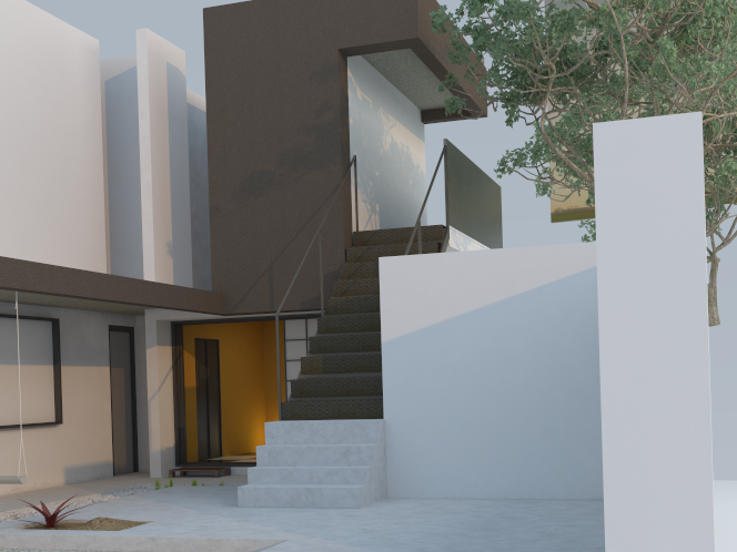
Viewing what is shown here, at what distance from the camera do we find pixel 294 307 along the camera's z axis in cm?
1177

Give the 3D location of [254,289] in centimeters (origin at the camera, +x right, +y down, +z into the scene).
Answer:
(-137, 17, 1197)

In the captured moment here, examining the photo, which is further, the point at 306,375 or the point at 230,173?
the point at 230,173

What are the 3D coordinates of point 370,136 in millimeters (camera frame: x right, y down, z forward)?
(28, -1761, 12809)

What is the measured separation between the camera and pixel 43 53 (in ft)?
40.8

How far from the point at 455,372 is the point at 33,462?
219 inches

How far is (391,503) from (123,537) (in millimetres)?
2438

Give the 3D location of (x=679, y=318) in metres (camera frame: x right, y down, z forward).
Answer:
(1.41, 0.19, 4.41)

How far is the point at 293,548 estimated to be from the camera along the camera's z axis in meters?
6.30

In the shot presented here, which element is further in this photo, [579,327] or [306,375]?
[306,375]

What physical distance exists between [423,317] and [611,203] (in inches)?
178

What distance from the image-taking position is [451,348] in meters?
8.89

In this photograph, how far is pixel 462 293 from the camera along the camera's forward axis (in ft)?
29.2

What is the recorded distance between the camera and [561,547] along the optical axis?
599 cm

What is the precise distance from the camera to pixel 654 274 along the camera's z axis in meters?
4.47

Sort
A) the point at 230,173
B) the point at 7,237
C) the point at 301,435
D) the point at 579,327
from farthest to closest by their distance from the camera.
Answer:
the point at 230,173 → the point at 7,237 → the point at 301,435 → the point at 579,327

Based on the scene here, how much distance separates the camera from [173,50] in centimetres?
1377

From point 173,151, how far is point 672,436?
1028cm

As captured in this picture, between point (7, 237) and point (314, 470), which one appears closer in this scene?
point (314, 470)

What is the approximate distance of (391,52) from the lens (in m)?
12.6

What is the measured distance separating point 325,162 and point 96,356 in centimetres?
399

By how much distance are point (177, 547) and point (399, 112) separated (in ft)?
27.8

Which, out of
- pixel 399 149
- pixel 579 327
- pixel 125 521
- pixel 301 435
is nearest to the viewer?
pixel 125 521
